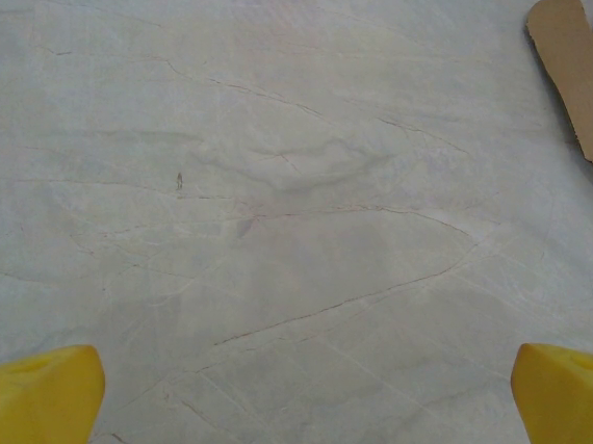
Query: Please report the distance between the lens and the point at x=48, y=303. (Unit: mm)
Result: 155
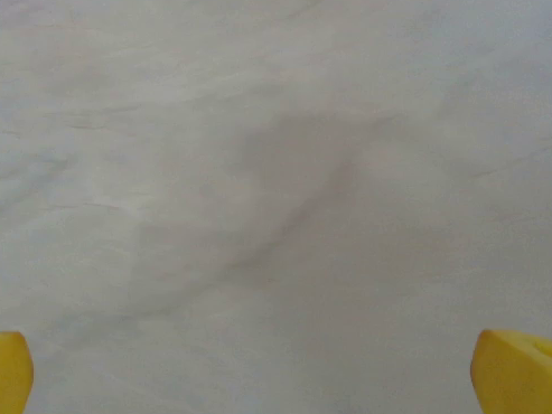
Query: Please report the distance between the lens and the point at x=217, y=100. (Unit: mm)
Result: 286
